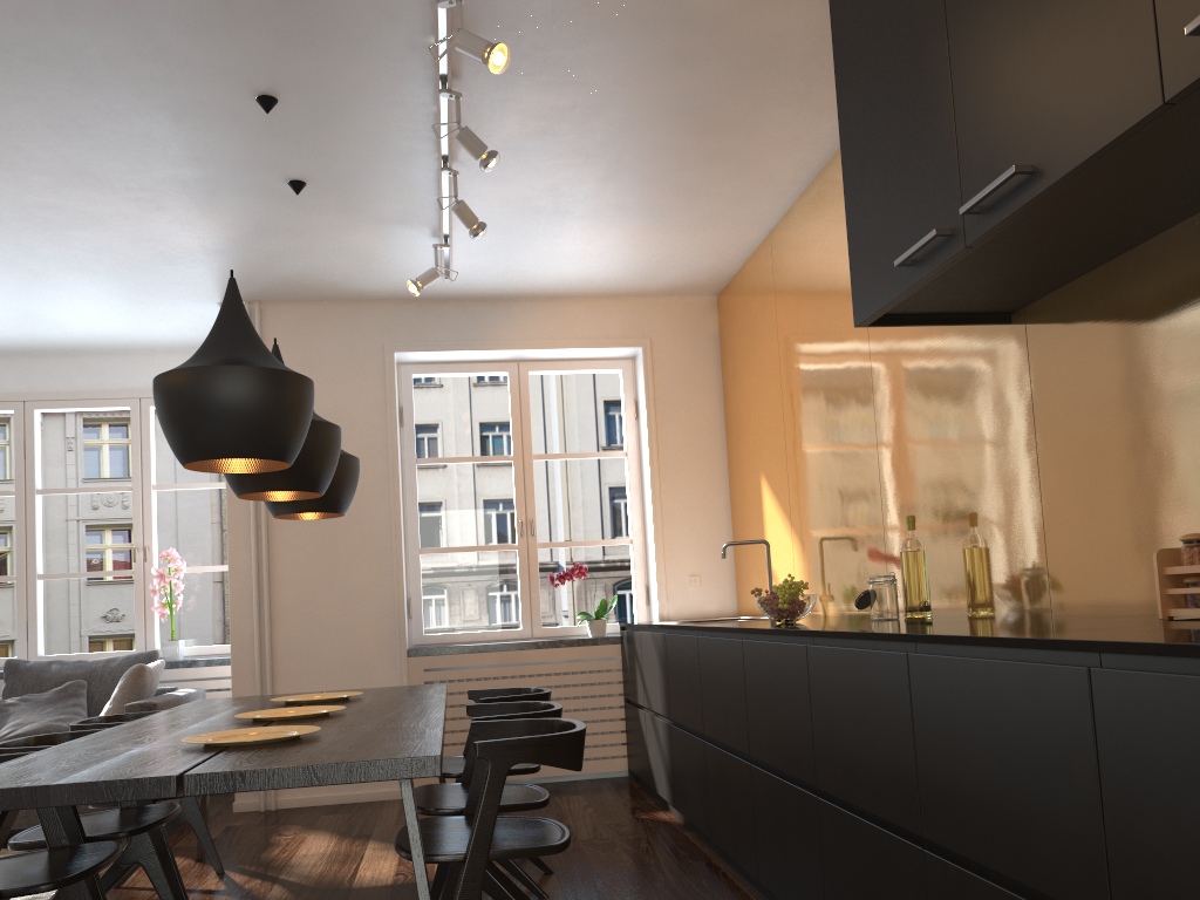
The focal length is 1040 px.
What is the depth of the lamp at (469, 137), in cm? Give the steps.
Opposite edges: (439, 92), (491, 170)
Actual size ≈ 32.2 cm
Size in the image = √((491 − 439)² + (170 − 92)²) = 94 px
Depth = focal length × actual size ÷ size in the image = 1040 × 32.2 ÷ 94 = 356.3 cm
